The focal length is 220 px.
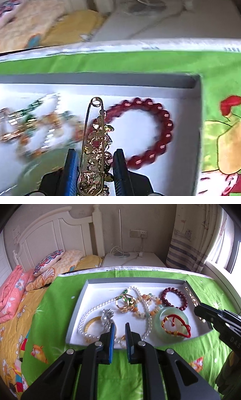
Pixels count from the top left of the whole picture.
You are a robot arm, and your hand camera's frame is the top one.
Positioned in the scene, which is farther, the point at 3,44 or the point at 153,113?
the point at 3,44

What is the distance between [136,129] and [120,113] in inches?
1.00

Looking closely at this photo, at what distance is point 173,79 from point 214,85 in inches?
2.21

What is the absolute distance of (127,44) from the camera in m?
0.332

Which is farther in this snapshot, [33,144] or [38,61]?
[38,61]

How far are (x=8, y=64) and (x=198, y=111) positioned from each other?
0.353m

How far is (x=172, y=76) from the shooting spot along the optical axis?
0.211m

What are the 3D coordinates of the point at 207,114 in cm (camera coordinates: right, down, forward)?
(8.6, 1.5, 20.4)

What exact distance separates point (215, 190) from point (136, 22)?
0.685 meters

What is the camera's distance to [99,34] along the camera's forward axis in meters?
0.723

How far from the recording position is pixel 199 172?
5.08 inches

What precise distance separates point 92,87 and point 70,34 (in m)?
0.624

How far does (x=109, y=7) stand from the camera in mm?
937

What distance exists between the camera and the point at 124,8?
34.06 inches

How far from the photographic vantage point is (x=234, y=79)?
0.756 ft

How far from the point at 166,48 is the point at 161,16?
497 mm

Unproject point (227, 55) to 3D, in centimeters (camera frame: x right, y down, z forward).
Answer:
(14.3, -5.7, 26.5)

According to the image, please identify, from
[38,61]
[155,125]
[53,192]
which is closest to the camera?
[53,192]

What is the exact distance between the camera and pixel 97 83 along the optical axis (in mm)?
245

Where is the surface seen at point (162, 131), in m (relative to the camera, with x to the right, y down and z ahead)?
(0.037, 0.029, 0.188)

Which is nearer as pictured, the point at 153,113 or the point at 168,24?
the point at 153,113

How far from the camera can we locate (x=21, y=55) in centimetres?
39.8

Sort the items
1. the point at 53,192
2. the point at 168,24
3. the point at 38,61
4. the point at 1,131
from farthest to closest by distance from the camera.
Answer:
the point at 168,24 → the point at 38,61 → the point at 1,131 → the point at 53,192
